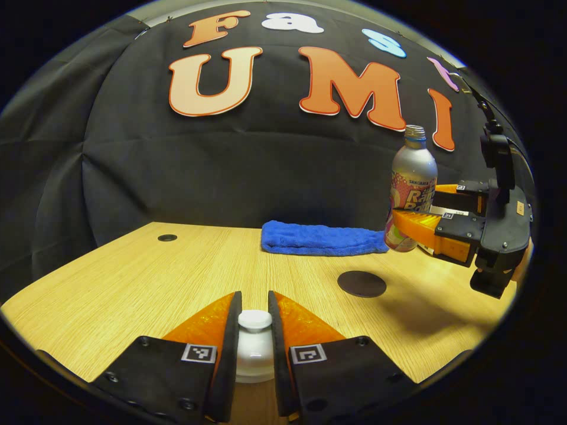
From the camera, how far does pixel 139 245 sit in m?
0.382

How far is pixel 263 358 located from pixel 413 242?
0.259 m

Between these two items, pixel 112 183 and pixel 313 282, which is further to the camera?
pixel 112 183

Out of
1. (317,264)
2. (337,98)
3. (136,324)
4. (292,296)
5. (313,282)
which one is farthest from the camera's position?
(337,98)

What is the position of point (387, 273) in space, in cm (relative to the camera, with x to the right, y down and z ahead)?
(24.0, 15.0, 35.8)

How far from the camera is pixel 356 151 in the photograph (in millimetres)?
530

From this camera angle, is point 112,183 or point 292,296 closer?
point 292,296

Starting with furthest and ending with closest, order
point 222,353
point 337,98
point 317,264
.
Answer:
point 337,98, point 317,264, point 222,353

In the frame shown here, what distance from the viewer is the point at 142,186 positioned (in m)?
0.500

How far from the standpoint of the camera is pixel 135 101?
0.383m

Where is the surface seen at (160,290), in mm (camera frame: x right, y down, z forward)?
(-196, 148, 235)

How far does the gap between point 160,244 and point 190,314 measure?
0.992ft

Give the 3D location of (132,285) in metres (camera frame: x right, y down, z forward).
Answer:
(-0.252, 0.145, 0.222)

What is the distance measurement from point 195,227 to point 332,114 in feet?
1.976

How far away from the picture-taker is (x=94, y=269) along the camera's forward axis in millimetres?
220

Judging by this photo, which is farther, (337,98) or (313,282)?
(337,98)

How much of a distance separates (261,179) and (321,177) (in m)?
0.183

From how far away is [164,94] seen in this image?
0.409 m

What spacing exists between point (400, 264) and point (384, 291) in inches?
6.35

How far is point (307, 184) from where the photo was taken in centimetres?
57.4

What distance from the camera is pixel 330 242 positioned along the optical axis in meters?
0.467

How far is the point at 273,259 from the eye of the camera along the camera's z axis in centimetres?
41.8

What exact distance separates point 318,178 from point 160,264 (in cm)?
50.1
